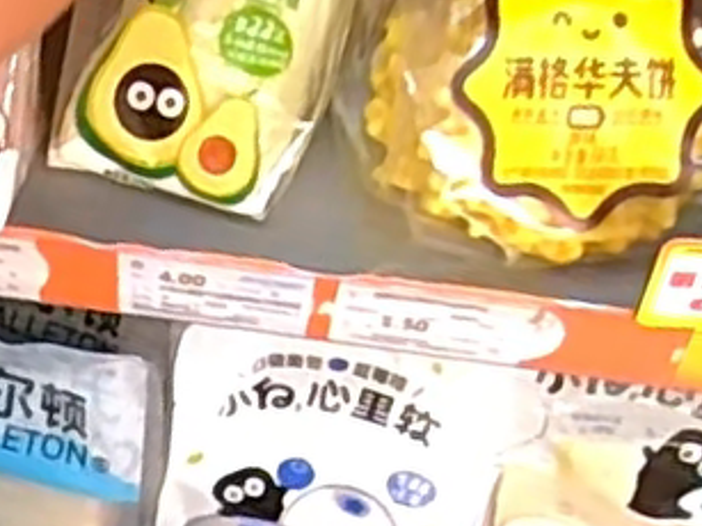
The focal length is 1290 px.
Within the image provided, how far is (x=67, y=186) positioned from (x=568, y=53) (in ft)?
0.475

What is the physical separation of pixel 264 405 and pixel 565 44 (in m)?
0.169

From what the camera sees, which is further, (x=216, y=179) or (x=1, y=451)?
(x=1, y=451)

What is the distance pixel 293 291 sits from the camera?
1.163 ft

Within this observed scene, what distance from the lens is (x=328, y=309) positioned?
14.11 inches

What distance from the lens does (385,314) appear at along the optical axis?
0.358m

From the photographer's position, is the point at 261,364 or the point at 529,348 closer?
the point at 529,348

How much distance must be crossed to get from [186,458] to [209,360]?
47mm

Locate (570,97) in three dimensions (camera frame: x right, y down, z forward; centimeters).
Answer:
(5.6, -4.3, 35.2)

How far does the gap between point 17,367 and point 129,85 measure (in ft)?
0.469

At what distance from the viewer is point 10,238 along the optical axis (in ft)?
1.134

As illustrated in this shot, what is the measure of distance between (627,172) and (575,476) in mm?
157

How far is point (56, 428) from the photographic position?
46.1cm

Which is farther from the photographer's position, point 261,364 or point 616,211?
point 261,364

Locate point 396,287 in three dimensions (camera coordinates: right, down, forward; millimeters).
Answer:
(12, 6, 351)

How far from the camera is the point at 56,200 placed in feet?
1.242

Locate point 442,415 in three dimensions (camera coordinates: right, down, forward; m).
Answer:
(0.030, 0.052, 0.448)

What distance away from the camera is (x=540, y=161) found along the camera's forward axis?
353mm

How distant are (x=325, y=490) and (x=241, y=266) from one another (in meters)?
0.142

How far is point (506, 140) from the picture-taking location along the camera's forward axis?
34.9cm

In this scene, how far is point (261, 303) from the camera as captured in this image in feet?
1.177
